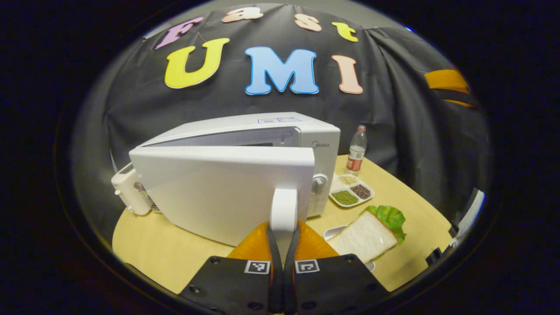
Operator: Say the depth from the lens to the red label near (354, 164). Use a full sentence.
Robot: The estimated depth of the red label near (354, 164) from the camera is 0.501 metres.
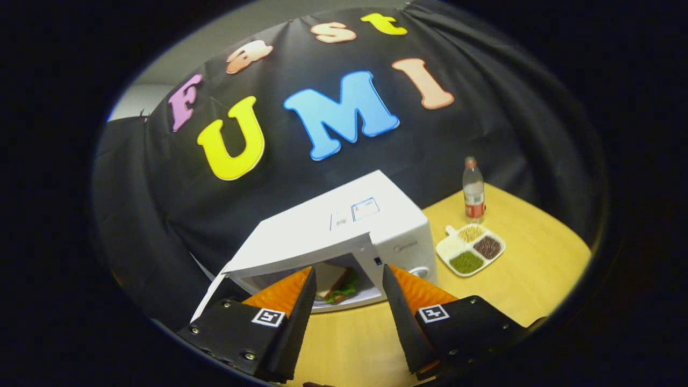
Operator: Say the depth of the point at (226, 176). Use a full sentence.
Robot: The estimated depth of the point at (226, 176) from the camera is 0.536 metres.
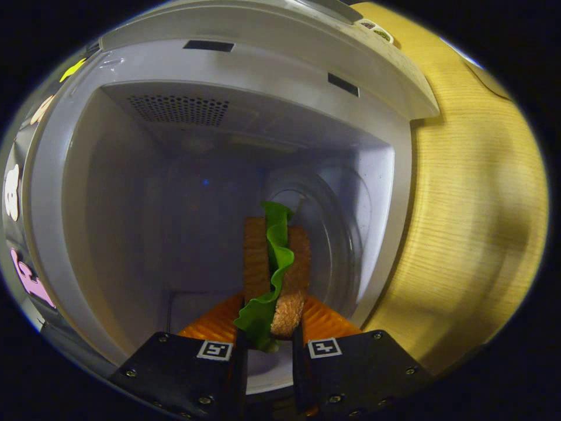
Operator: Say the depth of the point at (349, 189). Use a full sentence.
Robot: The estimated depth of the point at (349, 189) from the camera is 0.146 metres.
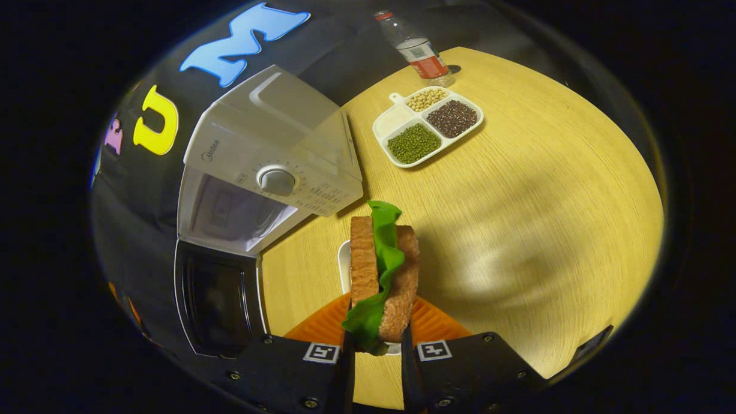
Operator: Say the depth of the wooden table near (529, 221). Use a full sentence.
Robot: The estimated depth of the wooden table near (529, 221) from the camera is 0.132 metres.
